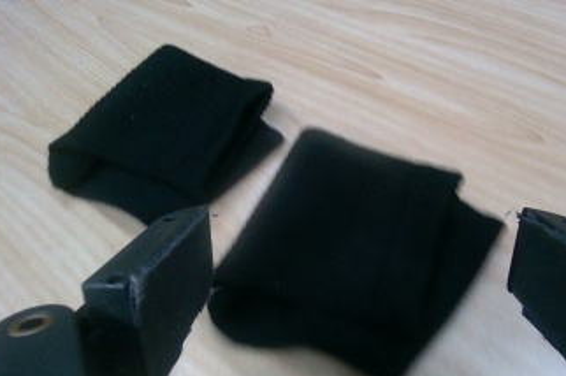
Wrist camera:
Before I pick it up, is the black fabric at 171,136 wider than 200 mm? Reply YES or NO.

NO

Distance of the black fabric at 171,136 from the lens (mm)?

~193 mm

